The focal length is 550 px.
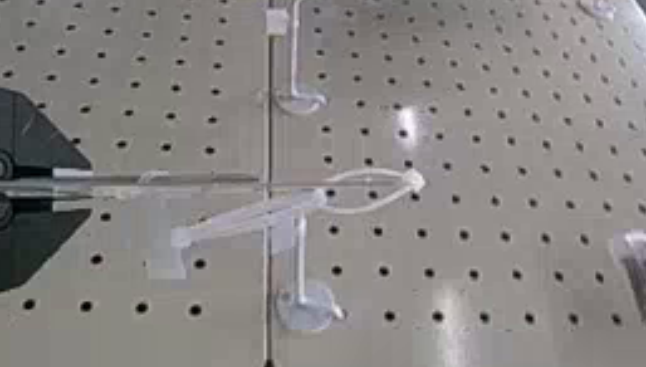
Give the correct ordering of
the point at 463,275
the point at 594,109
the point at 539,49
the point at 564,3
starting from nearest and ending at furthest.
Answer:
the point at 463,275 → the point at 594,109 → the point at 539,49 → the point at 564,3

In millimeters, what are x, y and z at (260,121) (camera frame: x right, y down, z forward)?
(-46, -44, 392)

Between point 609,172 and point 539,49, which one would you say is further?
point 539,49

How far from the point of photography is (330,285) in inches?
12.66

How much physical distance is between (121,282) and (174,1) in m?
0.27

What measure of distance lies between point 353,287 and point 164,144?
158 mm

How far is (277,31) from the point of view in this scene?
360 millimetres

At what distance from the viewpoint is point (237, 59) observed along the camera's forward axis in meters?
0.43

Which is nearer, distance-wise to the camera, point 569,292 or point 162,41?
point 569,292

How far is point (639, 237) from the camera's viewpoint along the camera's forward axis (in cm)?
31.4

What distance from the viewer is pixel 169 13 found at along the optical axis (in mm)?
452

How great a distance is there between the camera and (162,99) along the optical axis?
0.39m

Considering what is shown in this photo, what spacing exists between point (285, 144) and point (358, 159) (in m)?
0.05

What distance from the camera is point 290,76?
429 millimetres

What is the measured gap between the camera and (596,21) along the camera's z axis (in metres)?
0.56

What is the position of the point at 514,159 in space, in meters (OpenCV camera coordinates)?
(0.142, -0.018, 0.412)

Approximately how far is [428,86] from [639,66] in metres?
0.23

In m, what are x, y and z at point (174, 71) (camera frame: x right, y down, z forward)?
(-0.112, -0.085, 0.410)

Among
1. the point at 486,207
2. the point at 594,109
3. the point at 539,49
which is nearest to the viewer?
the point at 486,207

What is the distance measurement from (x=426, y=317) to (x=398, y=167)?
11.3 centimetres

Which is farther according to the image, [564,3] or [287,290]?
[564,3]

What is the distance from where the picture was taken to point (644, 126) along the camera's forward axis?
18.23 inches

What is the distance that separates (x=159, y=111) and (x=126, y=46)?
0.247 feet
